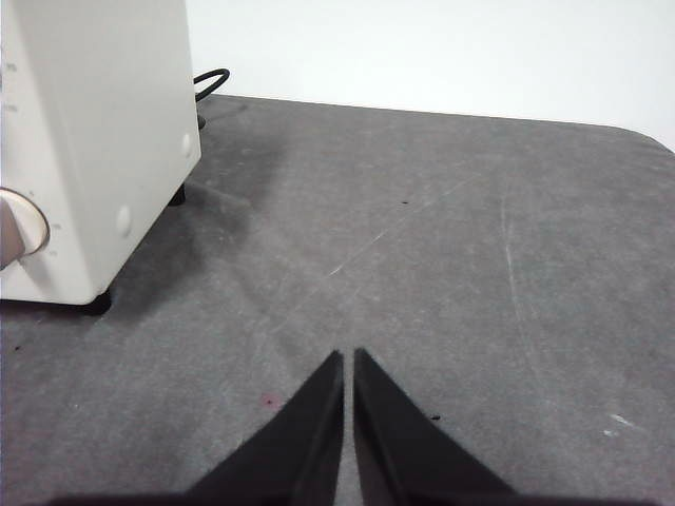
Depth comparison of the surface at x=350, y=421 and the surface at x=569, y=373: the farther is the surface at x=569, y=373.
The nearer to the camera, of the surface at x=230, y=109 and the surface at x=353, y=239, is the surface at x=353, y=239.
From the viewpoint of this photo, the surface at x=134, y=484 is 209 mm away.
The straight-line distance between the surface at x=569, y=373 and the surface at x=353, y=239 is 183 mm.
